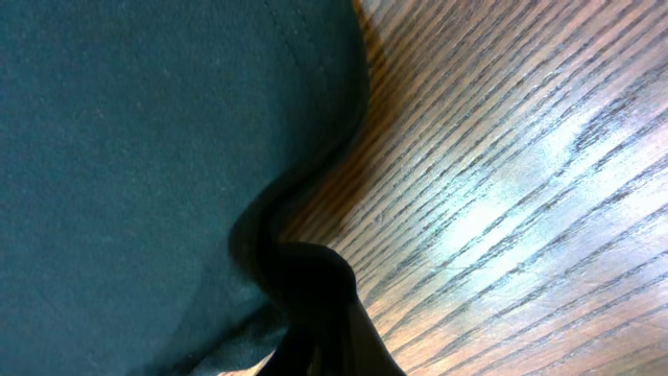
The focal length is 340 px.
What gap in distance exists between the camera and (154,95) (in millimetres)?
94

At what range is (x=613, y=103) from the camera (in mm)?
77

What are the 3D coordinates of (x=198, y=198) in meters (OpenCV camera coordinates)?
(-0.043, 0.004, 0.111)

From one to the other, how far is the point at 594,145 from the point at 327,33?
0.232 feet

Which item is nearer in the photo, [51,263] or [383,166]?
[383,166]

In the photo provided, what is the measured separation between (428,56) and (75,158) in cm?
11.2

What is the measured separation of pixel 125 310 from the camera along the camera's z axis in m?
0.149

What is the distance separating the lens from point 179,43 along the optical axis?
0.086m

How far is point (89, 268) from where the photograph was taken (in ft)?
0.450

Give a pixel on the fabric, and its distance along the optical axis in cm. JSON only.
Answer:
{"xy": [137, 136], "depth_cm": 10.2}

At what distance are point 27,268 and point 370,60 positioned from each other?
0.535 ft

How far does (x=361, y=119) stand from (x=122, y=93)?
0.222ft

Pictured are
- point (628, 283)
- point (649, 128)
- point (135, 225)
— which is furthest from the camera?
point (135, 225)

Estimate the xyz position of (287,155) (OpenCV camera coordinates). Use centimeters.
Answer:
(-1.2, -0.9, 9.8)

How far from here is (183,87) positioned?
0.300ft

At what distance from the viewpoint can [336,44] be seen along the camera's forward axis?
0.267ft

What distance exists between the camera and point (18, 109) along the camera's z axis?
0.103 meters

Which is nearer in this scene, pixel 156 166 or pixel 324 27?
pixel 324 27
